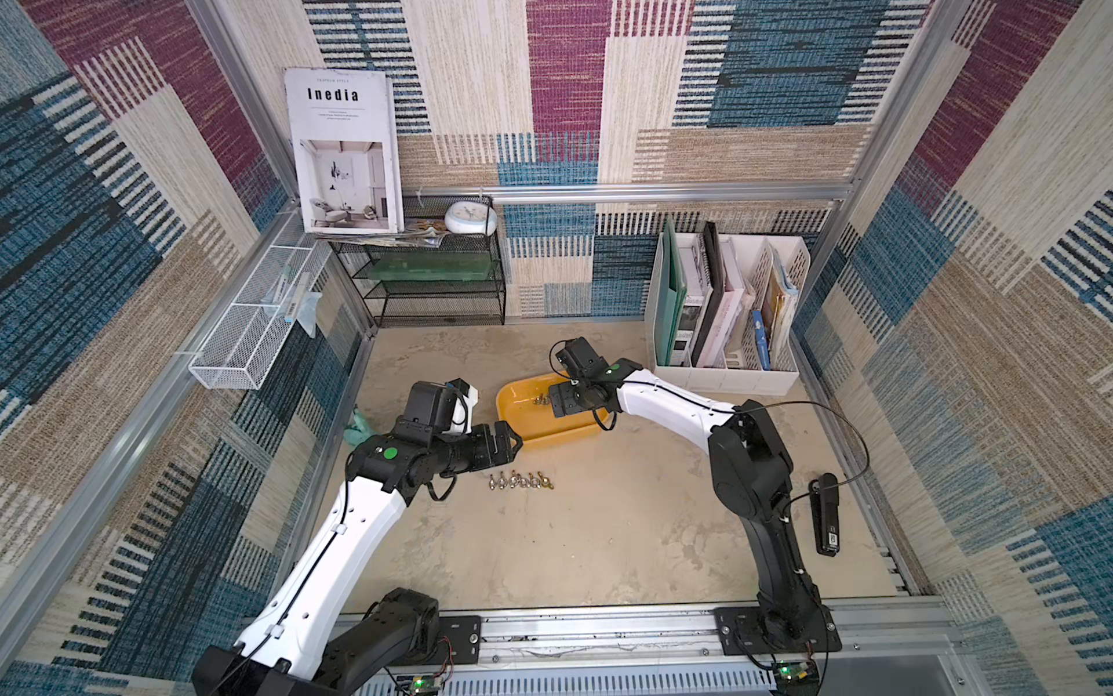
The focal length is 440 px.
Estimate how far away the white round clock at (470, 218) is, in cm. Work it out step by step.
True size ≈ 10.4 cm
Edge pixels: (444, 218), (497, 218)
Apparent size = 497 − 444 = 53 px
Depth = focal length × true size ÷ apparent size = 440 × 10.4 ÷ 53 = 86.3 cm
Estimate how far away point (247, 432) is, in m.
0.79
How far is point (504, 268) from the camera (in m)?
1.13
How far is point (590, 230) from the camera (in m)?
1.06
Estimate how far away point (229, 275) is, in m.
0.76
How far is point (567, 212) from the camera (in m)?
1.02
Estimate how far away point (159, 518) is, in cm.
62.0
